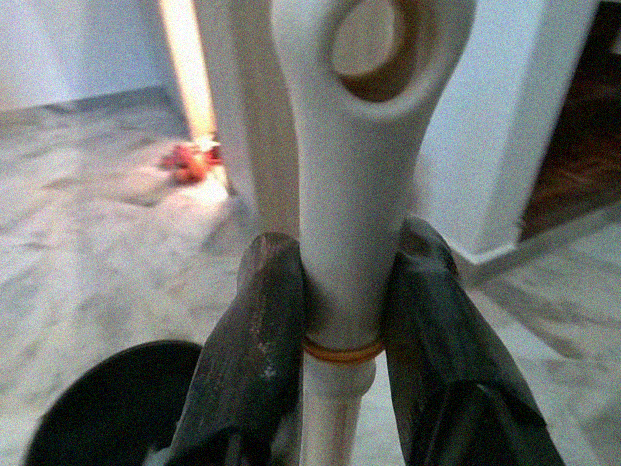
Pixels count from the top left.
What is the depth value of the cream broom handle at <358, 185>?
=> Approximately 6.6 centimetres
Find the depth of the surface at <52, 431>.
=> Approximately 54.0 centimetres
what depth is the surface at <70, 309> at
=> Approximately 109.6 centimetres
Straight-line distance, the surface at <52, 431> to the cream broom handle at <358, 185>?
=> Approximately 66.0 centimetres
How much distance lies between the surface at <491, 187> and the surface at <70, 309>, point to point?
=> Approximately 114.9 centimetres
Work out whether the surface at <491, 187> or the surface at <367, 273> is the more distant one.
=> The surface at <491, 187>
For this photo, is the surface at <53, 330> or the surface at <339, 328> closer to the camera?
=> The surface at <339, 328>
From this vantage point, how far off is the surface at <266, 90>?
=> Approximately 100.6 centimetres
